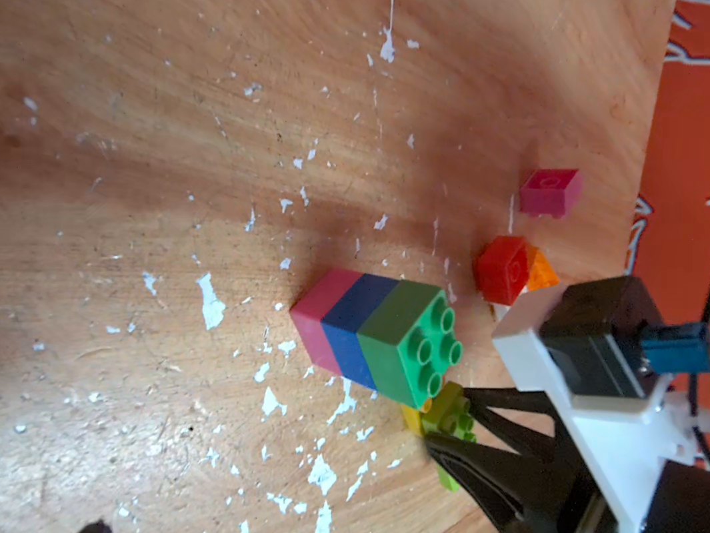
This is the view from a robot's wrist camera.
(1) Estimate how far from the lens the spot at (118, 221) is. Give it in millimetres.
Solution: 131 mm.
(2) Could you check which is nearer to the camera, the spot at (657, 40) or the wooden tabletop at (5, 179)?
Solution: The wooden tabletop at (5, 179).
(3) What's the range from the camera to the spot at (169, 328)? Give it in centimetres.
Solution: 15 cm.
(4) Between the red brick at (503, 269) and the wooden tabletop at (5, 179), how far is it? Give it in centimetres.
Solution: 26 cm.
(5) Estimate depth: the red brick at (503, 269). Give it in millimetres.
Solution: 297 mm.
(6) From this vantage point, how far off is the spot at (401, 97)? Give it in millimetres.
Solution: 232 mm.
